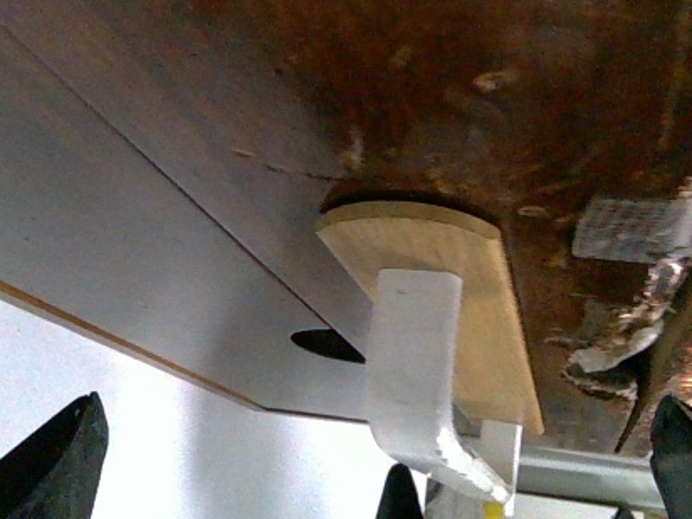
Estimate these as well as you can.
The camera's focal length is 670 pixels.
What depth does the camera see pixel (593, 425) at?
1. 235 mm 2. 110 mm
1.

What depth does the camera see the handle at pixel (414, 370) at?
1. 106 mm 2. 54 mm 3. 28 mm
1.

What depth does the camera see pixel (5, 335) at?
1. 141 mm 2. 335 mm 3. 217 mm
3.

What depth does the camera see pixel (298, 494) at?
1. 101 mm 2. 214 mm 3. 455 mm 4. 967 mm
3.

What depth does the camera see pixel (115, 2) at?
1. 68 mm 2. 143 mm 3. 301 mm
1.

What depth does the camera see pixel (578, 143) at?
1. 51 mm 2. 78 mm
2.

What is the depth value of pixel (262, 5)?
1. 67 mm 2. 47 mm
1.

